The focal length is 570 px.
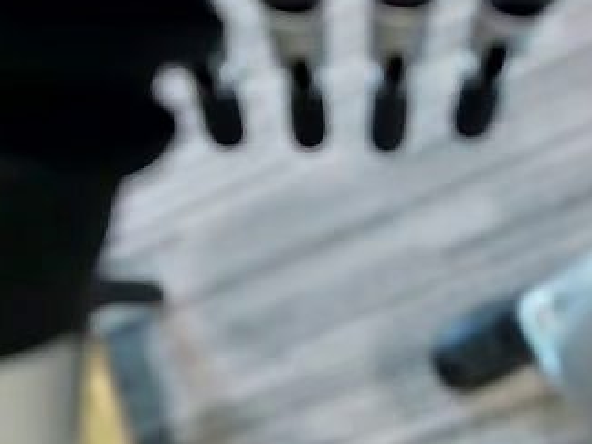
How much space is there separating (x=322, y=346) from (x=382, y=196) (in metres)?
0.17

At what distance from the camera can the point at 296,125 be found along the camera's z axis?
6.22 inches

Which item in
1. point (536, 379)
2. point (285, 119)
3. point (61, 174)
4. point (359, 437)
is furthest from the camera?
point (285, 119)

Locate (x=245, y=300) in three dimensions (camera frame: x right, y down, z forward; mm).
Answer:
(-54, 87, 640)

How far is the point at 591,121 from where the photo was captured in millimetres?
538

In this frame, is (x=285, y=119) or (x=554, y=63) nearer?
(x=554, y=63)

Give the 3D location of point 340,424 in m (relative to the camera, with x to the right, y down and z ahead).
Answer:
(0.046, 0.209, 0.585)

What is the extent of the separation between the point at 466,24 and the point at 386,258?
0.26m

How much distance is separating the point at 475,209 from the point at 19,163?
1.792 ft

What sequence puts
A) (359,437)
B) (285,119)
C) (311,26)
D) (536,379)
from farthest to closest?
(285,119), (359,437), (536,379), (311,26)

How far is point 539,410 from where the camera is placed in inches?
20.52

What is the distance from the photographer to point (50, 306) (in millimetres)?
73

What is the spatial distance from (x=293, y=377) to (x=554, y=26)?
0.45 meters

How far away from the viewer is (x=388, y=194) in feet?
1.97

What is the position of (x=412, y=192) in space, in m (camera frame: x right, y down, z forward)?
(0.121, -0.031, 0.591)

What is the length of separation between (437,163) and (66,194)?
551mm

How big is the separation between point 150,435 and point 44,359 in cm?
63.4

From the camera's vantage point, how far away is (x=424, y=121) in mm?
596

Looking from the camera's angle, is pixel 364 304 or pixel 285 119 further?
pixel 285 119

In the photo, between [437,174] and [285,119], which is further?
[285,119]

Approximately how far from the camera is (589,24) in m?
0.55

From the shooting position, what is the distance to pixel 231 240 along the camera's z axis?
65.5 cm

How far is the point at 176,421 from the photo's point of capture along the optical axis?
650 millimetres
